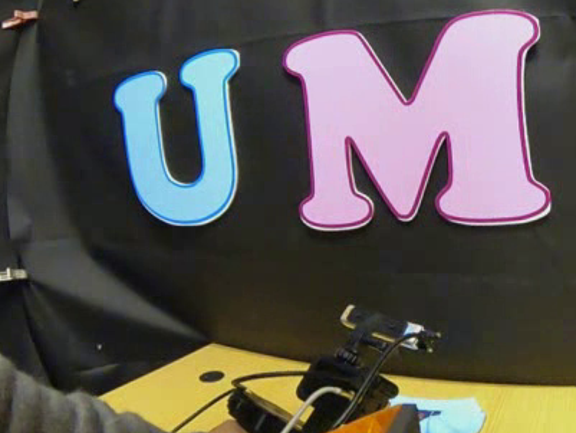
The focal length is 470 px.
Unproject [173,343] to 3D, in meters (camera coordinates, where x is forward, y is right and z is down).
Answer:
(1.039, -0.300, 0.318)

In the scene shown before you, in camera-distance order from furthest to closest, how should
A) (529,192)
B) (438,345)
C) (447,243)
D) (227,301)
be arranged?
(227,301), (438,345), (447,243), (529,192)

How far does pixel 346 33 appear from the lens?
23.26 inches

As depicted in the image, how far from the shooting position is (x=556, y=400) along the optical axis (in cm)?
55.5

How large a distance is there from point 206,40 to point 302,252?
42.5cm

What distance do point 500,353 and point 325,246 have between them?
0.327 m

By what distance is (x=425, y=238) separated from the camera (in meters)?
0.610

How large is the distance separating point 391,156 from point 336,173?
8.8 cm

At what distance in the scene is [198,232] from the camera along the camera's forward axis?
836mm

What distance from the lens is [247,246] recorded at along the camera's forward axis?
79.0 centimetres

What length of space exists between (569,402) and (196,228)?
0.699 m

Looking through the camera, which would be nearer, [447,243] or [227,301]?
[447,243]

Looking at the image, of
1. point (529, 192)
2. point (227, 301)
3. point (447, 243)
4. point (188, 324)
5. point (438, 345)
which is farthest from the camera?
point (188, 324)

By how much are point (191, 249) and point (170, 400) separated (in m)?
0.314

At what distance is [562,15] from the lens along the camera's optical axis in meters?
0.431

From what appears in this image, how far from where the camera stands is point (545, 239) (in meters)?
0.519

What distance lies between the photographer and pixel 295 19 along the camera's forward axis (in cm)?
63.6

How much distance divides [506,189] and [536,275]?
144 millimetres

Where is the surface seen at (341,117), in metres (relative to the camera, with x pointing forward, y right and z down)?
(0.622, 0.068, -0.152)

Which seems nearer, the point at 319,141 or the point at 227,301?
the point at 319,141

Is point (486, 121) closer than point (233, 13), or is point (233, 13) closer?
point (486, 121)

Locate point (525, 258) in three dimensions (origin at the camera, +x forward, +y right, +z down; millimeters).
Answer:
(542, 307, 65)

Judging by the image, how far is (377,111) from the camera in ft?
1.942
